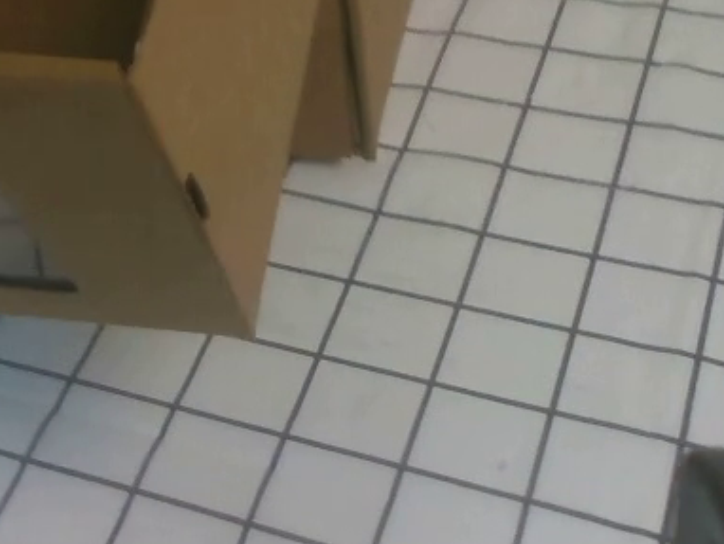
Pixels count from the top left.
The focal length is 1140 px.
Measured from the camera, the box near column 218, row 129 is 11 inches away.
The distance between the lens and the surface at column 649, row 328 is 18 inches.
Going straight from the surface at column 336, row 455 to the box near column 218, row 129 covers 7 inches.
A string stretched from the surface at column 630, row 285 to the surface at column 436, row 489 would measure 5 inches.
